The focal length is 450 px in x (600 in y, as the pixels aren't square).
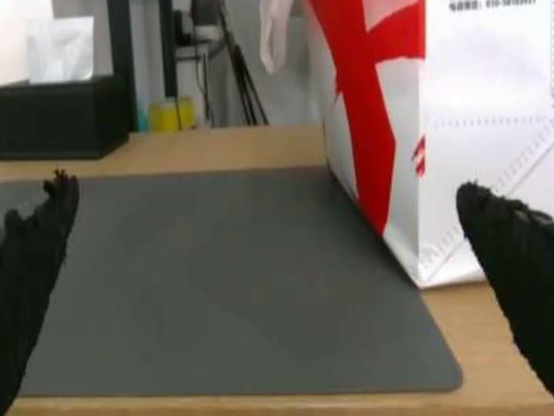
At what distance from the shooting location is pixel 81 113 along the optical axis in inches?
27.95

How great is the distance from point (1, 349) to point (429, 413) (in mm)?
255

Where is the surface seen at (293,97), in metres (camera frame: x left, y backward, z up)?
(-0.119, -3.465, 0.628)

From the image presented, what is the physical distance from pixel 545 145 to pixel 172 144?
1.966ft

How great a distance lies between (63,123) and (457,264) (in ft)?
2.029

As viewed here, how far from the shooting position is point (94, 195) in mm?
589

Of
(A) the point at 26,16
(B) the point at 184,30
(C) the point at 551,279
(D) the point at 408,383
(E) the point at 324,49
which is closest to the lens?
(C) the point at 551,279

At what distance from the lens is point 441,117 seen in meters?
0.343

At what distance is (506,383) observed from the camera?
29.5 centimetres

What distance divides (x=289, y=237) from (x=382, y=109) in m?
0.146

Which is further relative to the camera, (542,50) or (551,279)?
(542,50)

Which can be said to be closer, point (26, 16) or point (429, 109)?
point (429, 109)

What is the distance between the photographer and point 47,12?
85.1cm

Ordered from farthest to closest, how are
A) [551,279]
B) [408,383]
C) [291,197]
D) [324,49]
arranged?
1. [291,197]
2. [324,49]
3. [408,383]
4. [551,279]

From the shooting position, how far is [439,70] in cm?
33.7

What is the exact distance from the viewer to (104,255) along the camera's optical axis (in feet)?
1.452

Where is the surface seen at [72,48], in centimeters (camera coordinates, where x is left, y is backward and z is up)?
(36.5, -76.9, 21.2)

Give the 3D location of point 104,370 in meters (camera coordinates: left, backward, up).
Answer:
(0.118, -0.301, -0.083)

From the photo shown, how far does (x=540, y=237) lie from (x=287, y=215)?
41.3 centimetres

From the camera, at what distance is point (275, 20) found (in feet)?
1.326

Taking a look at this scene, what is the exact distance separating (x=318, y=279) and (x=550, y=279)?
11.78 inches

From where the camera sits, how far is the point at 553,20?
335mm

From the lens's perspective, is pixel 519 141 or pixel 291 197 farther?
pixel 291 197
